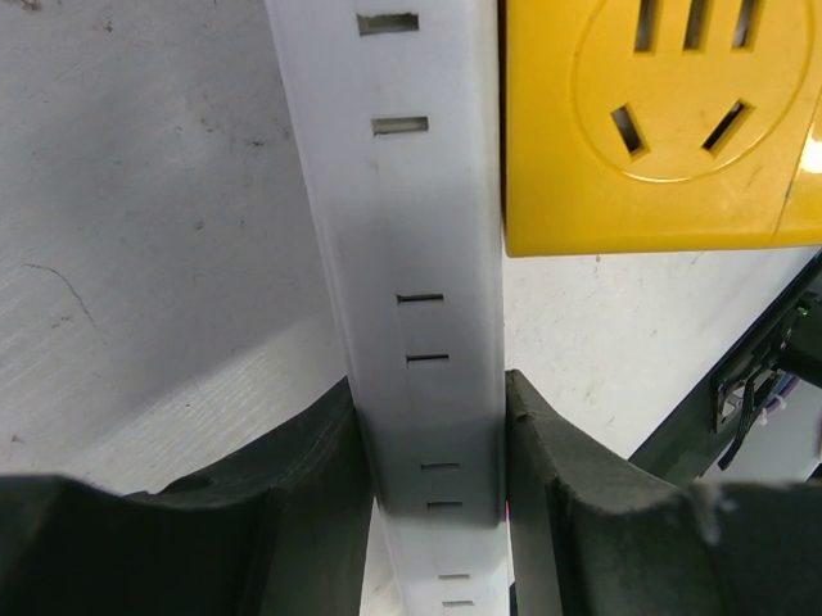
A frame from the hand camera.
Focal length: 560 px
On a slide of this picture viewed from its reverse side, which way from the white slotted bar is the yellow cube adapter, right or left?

Left

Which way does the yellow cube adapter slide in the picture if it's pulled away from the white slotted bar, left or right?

Right

